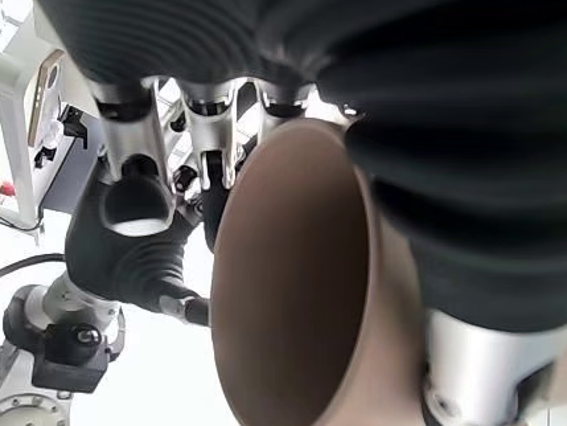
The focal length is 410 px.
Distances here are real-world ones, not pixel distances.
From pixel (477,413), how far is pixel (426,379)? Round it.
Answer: 0.01 m
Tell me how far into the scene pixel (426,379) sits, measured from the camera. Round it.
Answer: 0.08 m
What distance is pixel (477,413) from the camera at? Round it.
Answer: 0.07 m
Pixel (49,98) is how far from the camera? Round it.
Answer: 0.68 m
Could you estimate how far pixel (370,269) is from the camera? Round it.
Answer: 0.08 m
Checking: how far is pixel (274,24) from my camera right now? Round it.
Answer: 0.06 m
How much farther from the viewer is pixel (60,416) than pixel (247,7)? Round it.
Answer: 0.17 m
